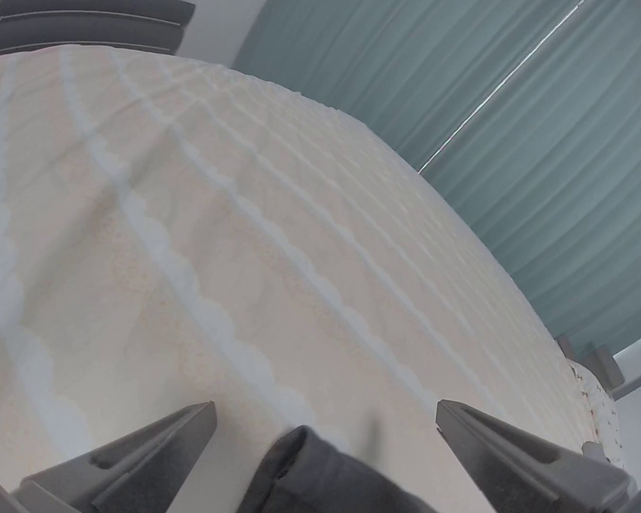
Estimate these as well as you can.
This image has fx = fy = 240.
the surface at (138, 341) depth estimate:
0.083 m.
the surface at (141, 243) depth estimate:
0.112 m.
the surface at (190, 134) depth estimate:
0.207 m.
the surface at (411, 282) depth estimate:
0.252 m.
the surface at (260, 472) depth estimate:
0.074 m.
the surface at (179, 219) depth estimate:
0.136 m.
